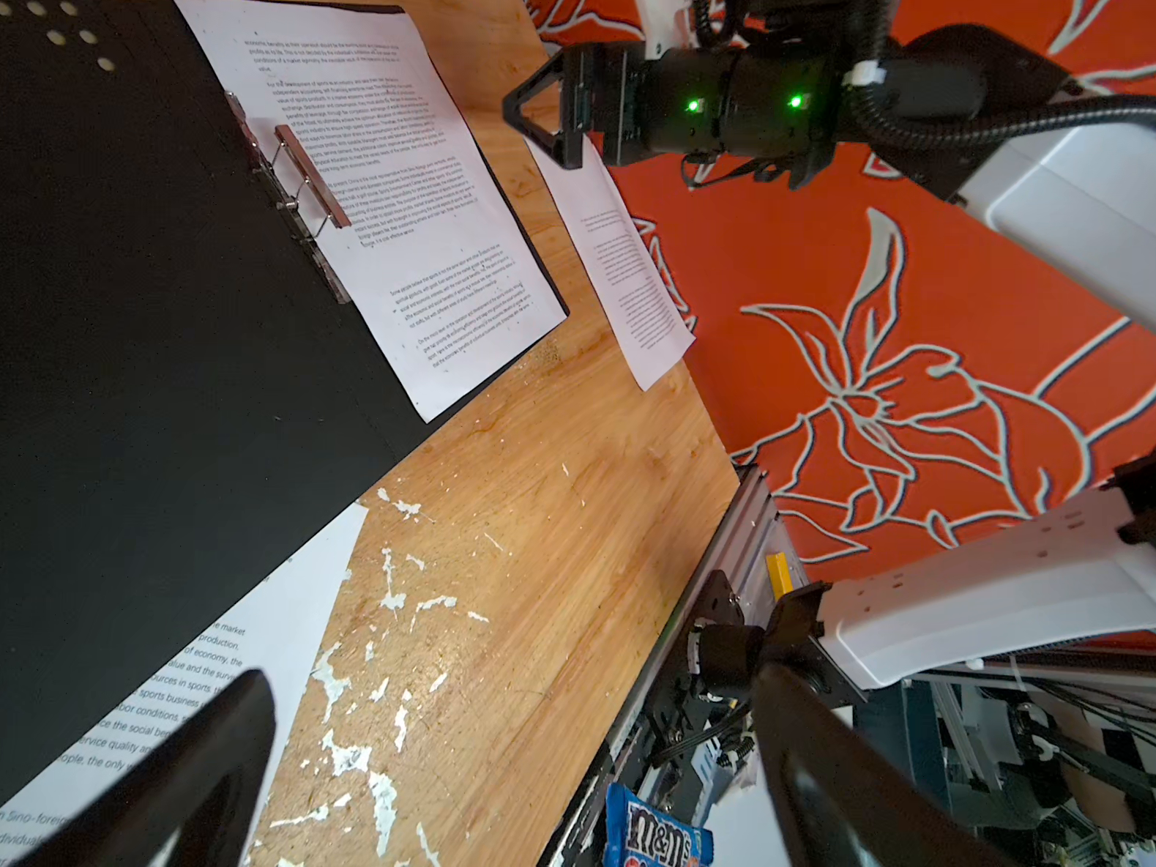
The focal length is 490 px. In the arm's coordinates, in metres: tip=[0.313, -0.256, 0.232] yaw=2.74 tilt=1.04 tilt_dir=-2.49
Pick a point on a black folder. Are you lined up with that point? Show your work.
Black folder: pixel (101, 401)
Where the gripper would land if it went straight down: (228, 653)
Error right in the picture ≈ -0.077 m
Error up in the picture ≈ 0.106 m
Picture right, in the arm's axes = (cos(yaw), sin(yaw)) = (cos(2.74), sin(2.74)) = (-0.920, 0.391)
Picture up, in the arm's axes = (-sin(yaw), cos(yaw)) = (-0.391, -0.920)
Move = error right × picture right + error up × picture up = -0.077 × (-0.920, 0.391) + 0.106 × (-0.391, -0.920) = (0.029, -0.128) m
Goal = tip + move = (0.313, -0.256) + (0.029, -0.128) = (0.342, -0.384) m
Distance to move = √(0.029² + (-0.128)²) = 0.131 m
Lined up (within 0.02 m)? 0.131 ≥ 0.02, so no
